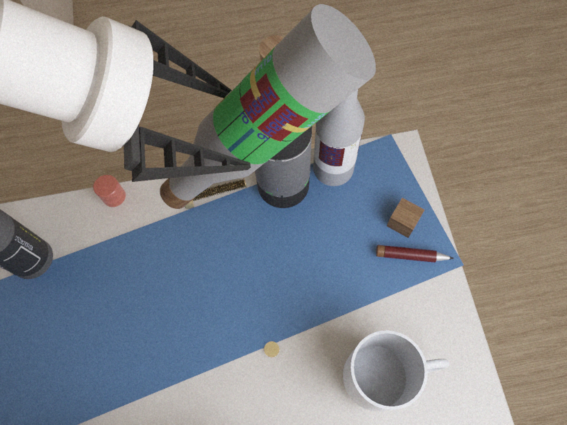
> Of the two, the block at (405, 217) and point (301, 126), which is closest to the camera?
Point (301, 126)
> I wonder if the bottle at (280, 98) is further away from the camera than the cylinder at (109, 190). (Y/N)
N
> What's the additional depth of point (505, 291) compared with point (263, 158)?
104.9 centimetres
> What depth does the camera see the bolt at (217, 190) at?
74.1 centimetres
> What's the distance from my viewpoint to point (450, 382)?
65.8 centimetres
> The bolt at (217, 190) and the cylinder at (109, 190): distance?
15.0 centimetres
> Would point (64, 42) be more than 20 centimetres from the camera in this shot? (Y/N)
Y
